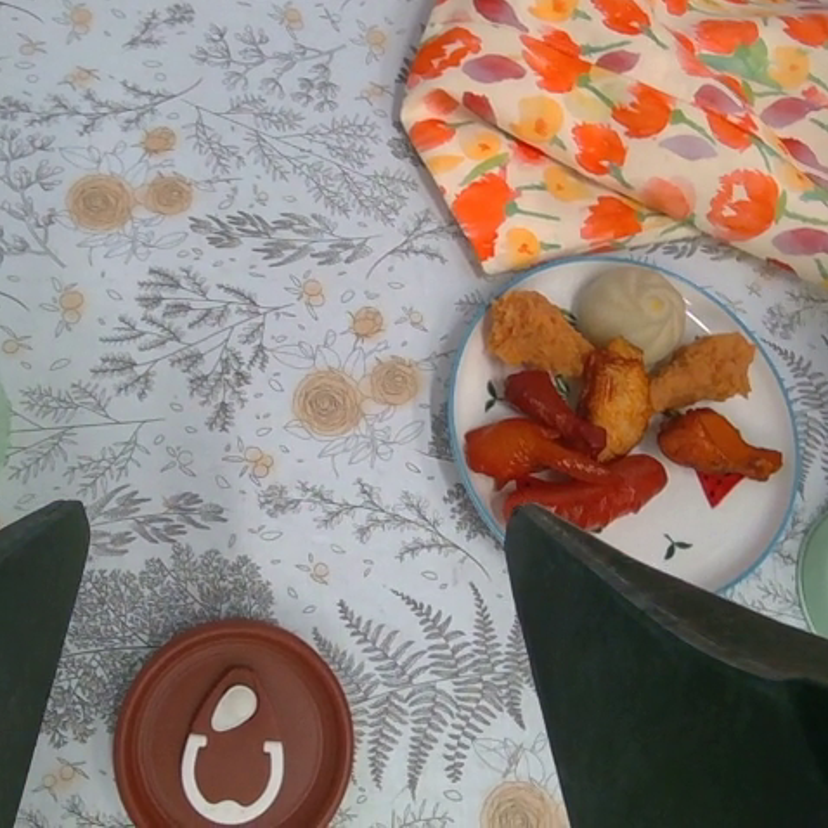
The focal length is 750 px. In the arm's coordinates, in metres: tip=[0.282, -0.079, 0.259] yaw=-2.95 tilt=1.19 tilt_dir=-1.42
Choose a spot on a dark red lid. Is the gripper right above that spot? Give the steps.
Dark red lid: at (236, 737)
Going straight down, the gripper lands at: (254, 605)
Offset right in the picture ≈ -0.008 m
Offset up in the picture ≈ -0.063 m
Picture right, in the arm's axes = (cos(yaw), sin(yaw)) = (cos(-2.95), sin(-2.95)) = (-0.982, -0.190)
Picture up, in the arm's axes = (-sin(yaw), cos(yaw)) = (0.190, -0.982)
Move = offset right × picture right + offset up × picture up = -0.008 × (-0.982, -0.190) + (-0.063) × (0.190, -0.982) = (-0.004, 0.063) m
Target = tip + move = (0.282, -0.079) + (-0.004, 0.063) = (0.278, -0.016) m
Length of the move = √((-0.004)² + 0.063²) = 0.063 m
Lined up (within 0.02 m)? 0.063 ≥ 0.02, so no
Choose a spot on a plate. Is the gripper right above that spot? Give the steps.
Plate: at (700, 541)
Going straight down, the gripper lands at: (254, 605)
Offset right in the picture ≈ 0.247 m
Offset up in the picture ≈ 0.037 m
Picture right, in the arm's axes = (cos(yaw), sin(yaw)) = (cos(-2.95), sin(-2.95)) = (-0.982, -0.190)
Picture up, in the arm's axes = (-sin(yaw), cos(yaw)) = (0.190, -0.982)
Move = offset right × picture right + offset up × picture up = 0.247 × (-0.982, -0.190) + 0.037 × (0.190, -0.982) = (-0.236, -0.083) m
Target = tip + move = (0.282, -0.079) + (-0.236, -0.083) = (0.046, -0.162) m
Length of the move = √((-0.236)² + (-0.083)²) = 0.250 m
Lined up (within 0.02 m)? 0.250 ≥ 0.02, so no
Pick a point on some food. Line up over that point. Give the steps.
Food: at (700, 376)
Going straight down, the gripper lands at: (254, 605)
Offset right in the picture ≈ 0.242 m
Offset up in the picture ≈ 0.123 m
Picture right, in the arm's axes = (cos(yaw), sin(yaw)) = (cos(-2.95), sin(-2.95)) = (-0.982, -0.190)
Picture up, in the arm's axes = (-sin(yaw), cos(yaw)) = (0.190, -0.982)
Move = offset right × picture right + offset up × picture up = 0.242 × (-0.982, -0.190) + 0.123 × (0.190, -0.982) = (-0.214, -0.167) m
Target = tip + move = (0.282, -0.079) + (-0.214, -0.167) = (0.068, -0.246) m
Length of the move = √((-0.214)² + (-0.167)²) = 0.271 m
Already lined up (within 0.02 m)? 0.271 ≥ 0.02, so no
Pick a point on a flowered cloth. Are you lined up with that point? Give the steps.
Flowered cloth: at (624, 122)
Going straight down, the gripper lands at: (254, 605)
Offset right in the picture ≈ 0.214 m
Offset up in the picture ≈ 0.284 m
Picture right, in the arm's axes = (cos(yaw), sin(yaw)) = (cos(-2.95), sin(-2.95)) = (-0.982, -0.190)
Picture up, in the arm's axes = (-sin(yaw), cos(yaw)) = (0.190, -0.982)
Move = offset right × picture right + offset up × picture up = 0.214 × (-0.982, -0.190) + 0.284 × (0.190, -0.982) = (-0.156, -0.320) m
Target = tip + move = (0.282, -0.079) + (-0.156, -0.320) = (0.126, -0.399) m
Length of the move = √((-0.156)² + (-0.320)²) = 0.356 m
Lined up (within 0.02 m)? 0.356 ≥ 0.02, so no
